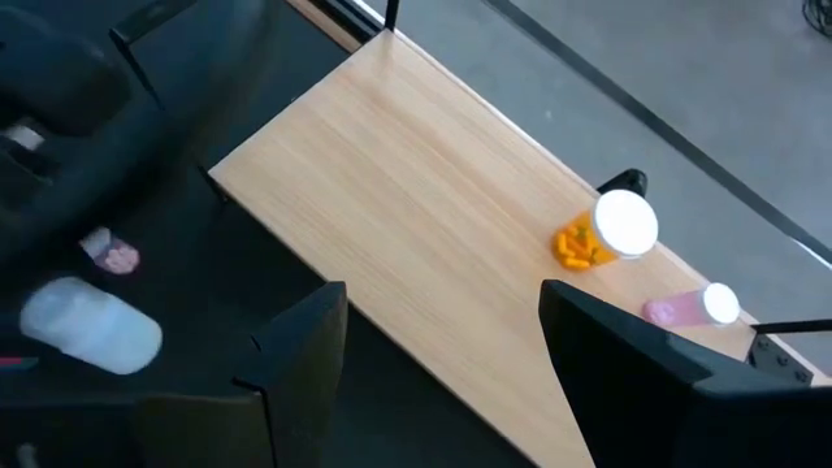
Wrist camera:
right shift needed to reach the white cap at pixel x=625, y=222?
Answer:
yes
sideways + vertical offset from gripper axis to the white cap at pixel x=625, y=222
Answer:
right by 12.6 cm and down by 3.4 cm
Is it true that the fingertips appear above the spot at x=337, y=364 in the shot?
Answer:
yes
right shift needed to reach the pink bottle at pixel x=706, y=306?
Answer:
yes
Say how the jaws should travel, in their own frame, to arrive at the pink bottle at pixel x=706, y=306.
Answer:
right by 18.2 cm, down by 8.6 cm and forward by 14.6 cm
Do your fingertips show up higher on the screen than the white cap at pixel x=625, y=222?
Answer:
no
